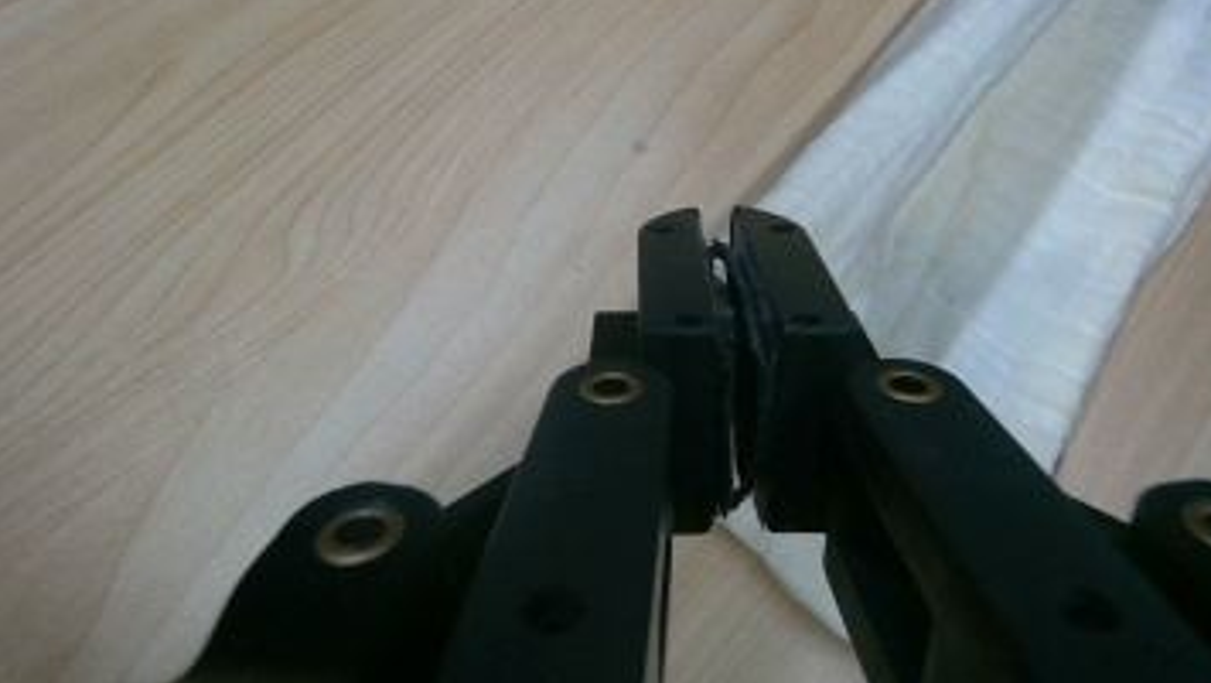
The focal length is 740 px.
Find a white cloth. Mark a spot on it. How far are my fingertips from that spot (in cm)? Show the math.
Where the fingertips would meet: pixel (725, 333), depth ≈ 11.4 cm
White cloth: pixel (994, 189), depth ≈ 20.1 cm
Forward = object depth - fingertip depth = 20.1 - 11.4 = 8.7 cm
Right of the fingertips ≈ 8.1 cm
Down from the fingertips ≈ -3.3 cm
Total distance = √(forward² + right² + down²) = √(8.7² + 8.1² + (-3.3)²) = 12.3 cm
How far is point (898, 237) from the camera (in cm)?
19.4
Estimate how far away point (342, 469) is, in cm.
16.2
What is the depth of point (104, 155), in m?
0.20
